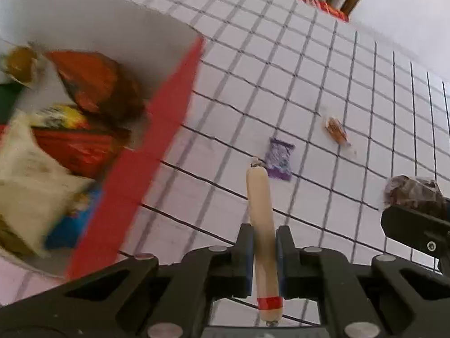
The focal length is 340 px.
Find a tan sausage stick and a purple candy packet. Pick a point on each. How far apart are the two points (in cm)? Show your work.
Tan sausage stick: pixel (273, 308), depth ≈ 12.1 cm
Purple candy packet: pixel (279, 153), depth ≈ 34.5 cm
Gap in the image plane ≈ 6.0 cm
Depth gap = 34.5 - 12.1 = 22.4 cm
Straight-line distance = √(gap in the image plane² + depth gap²) = √(6.0² + 22.4²) = 23.2 cm
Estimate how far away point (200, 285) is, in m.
0.08
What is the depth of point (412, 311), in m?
0.06
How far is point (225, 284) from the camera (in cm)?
9.2
